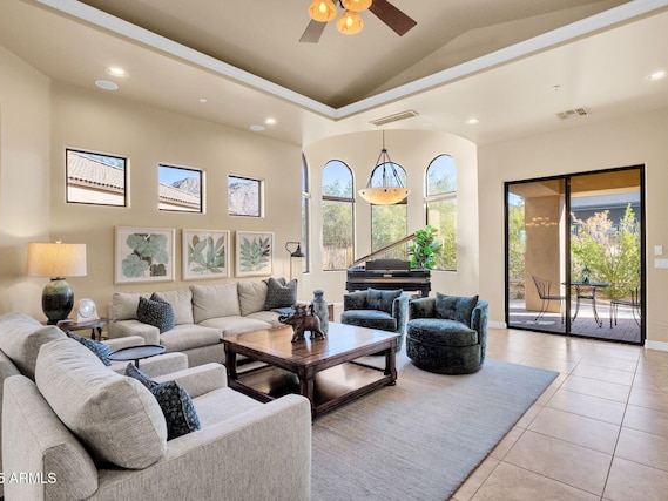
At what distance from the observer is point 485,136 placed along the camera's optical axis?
239 inches

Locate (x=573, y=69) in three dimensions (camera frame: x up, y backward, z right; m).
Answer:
(1.89, -3.76, 2.51)

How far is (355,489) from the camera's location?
2157 mm

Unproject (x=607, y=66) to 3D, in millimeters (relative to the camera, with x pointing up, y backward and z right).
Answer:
(1902, -3689, 2827)

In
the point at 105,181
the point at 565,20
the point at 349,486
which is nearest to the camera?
the point at 349,486

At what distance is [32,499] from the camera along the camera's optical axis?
118cm

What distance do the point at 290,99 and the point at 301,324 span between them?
9.58 ft

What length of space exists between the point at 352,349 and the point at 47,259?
3065mm

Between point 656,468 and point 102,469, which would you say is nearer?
point 102,469

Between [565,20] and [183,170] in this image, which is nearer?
[565,20]

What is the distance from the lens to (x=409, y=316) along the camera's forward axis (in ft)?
16.1

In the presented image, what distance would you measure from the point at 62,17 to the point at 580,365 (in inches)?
246

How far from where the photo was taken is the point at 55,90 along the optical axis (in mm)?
4244

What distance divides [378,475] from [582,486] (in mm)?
1217

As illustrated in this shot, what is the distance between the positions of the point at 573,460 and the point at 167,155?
216 inches

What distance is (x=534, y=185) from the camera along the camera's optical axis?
6.13 meters

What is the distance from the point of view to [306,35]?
3118mm

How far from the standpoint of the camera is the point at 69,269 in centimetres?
378

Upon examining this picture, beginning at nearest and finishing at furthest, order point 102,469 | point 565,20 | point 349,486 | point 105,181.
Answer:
point 102,469 < point 349,486 < point 565,20 < point 105,181

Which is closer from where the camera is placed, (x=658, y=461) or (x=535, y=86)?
(x=658, y=461)

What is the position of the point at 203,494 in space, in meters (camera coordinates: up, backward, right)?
(-0.95, -1.46, -0.51)

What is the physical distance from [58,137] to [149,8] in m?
1.86

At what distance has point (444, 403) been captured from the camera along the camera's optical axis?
3.29 metres
